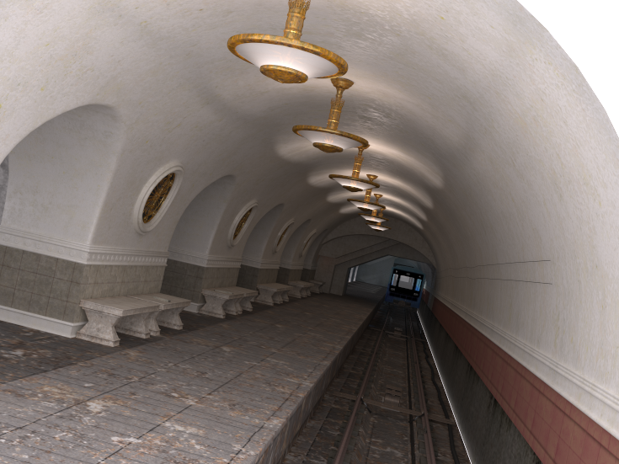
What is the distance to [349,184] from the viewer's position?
14.3 metres

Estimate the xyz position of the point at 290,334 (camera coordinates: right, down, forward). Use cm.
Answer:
(-40, 210, 1527)

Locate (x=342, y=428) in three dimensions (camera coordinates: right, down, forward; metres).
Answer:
(0.53, 3.19, 12.17)

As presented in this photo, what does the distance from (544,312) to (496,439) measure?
294 cm

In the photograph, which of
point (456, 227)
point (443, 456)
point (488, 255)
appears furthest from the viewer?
point (456, 227)

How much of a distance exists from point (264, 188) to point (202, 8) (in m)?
9.91

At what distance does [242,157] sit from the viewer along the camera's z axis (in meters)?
13.4

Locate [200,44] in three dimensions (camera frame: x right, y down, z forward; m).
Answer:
(-1.16, -1.99, 7.87)

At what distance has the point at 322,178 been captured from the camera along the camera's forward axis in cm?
1946

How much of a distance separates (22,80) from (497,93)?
4179 millimetres

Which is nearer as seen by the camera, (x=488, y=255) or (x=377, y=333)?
(x=488, y=255)

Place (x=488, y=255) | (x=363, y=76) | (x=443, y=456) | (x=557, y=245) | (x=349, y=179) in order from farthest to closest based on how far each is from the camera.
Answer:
(x=349, y=179) → (x=488, y=255) → (x=443, y=456) → (x=363, y=76) → (x=557, y=245)

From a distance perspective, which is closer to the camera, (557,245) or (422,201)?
(557,245)

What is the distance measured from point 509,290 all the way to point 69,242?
6145 millimetres

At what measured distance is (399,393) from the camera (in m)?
16.1

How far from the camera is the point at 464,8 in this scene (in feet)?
18.2

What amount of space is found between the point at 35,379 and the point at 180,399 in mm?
1438

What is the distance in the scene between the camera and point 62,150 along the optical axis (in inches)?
368

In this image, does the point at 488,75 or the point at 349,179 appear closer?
the point at 488,75

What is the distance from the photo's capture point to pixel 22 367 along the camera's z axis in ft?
24.1

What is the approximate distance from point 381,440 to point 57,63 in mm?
8741

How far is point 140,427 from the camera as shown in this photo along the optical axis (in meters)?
6.20

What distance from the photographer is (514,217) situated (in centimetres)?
925
